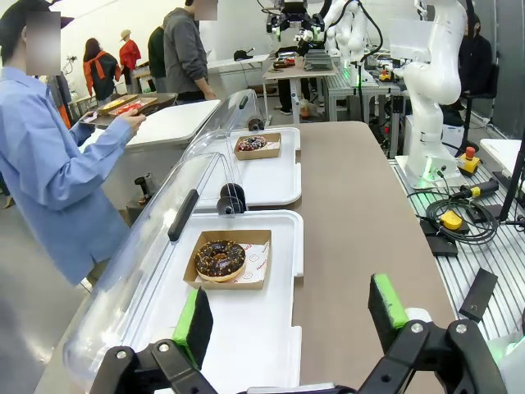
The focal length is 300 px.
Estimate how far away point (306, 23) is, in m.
0.69
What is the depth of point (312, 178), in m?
0.77
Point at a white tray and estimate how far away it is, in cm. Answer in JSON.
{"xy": [254, 349], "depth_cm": 39.1}
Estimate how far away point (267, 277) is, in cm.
50.3
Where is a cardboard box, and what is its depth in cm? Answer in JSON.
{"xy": [254, 237], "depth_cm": 57.1}
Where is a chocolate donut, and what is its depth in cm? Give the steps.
Location: (219, 260)
Opposite edges: (195, 261), (244, 261)
Size in pixels = 244 - 195 = 49 px
Actual size ~ 8.8 cm
Distance = focal length * actual size / size in pixels = 300 * 8.8 / 49 = 53.9 cm
